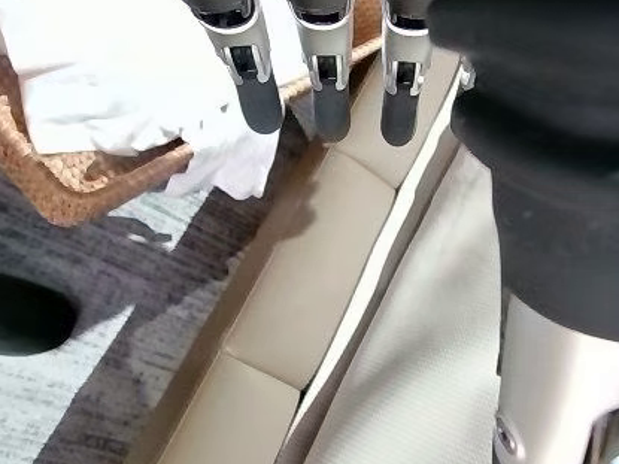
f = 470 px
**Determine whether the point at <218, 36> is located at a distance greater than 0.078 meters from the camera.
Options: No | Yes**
Yes

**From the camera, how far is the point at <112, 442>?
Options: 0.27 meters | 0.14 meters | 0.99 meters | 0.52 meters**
0.52 meters

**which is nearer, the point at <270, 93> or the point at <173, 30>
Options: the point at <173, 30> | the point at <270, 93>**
the point at <270, 93>

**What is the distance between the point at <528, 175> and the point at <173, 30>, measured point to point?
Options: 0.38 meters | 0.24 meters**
0.38 meters

